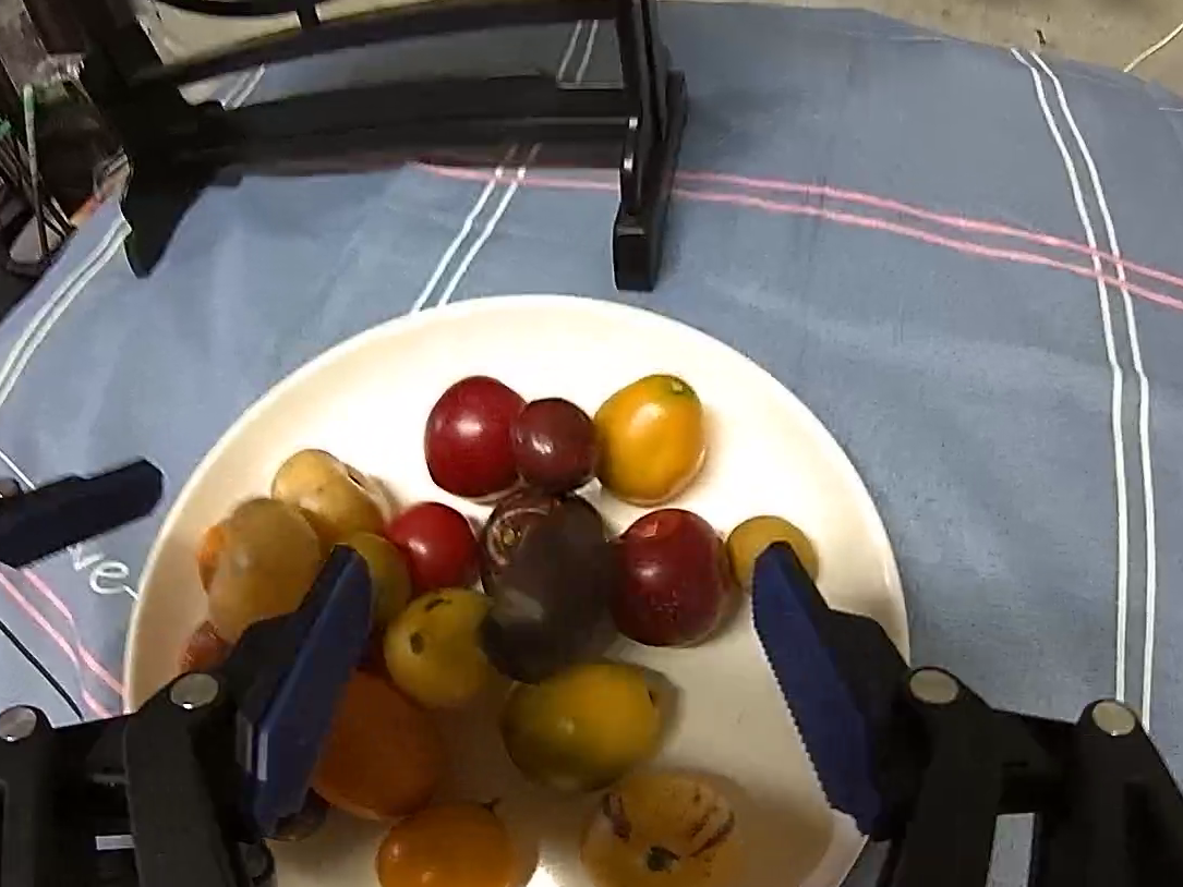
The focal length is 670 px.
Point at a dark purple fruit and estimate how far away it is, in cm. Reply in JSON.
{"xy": [548, 598], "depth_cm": 16.5}
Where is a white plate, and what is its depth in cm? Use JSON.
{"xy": [358, 380], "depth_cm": 25.5}
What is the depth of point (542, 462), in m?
0.189
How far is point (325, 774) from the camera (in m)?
0.152
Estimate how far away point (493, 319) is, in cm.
25.1
